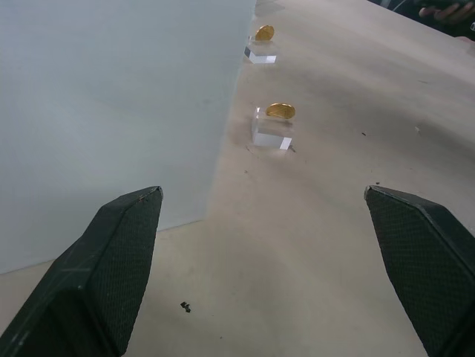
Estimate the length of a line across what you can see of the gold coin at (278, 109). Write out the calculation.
Real span: about 2.2 cm
Opposite edges: (267, 108), (295, 112)
Apparent span = sqrt((295 - 267)^2 + (112 - 108)^2) = 28 px
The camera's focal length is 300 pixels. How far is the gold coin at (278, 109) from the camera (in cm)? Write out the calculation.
Distance = focal length * real span / apparent span = 300 * 2.2 / 28 = 23.6 cm
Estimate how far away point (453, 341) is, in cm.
6.2
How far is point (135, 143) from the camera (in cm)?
10.8
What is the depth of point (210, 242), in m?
0.16
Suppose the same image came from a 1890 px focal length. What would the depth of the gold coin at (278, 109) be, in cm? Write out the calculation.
Distance = focal length * real span / apparent span = 1890 * 2.2 / 28 = 148.5 cm
